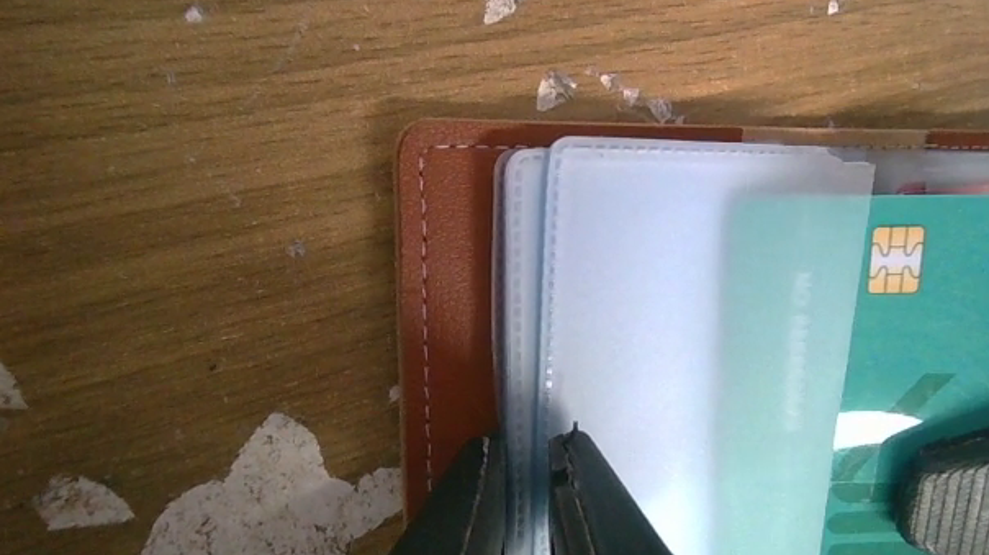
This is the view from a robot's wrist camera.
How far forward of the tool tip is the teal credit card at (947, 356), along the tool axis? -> 1.7 cm
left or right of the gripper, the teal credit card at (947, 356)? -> Right
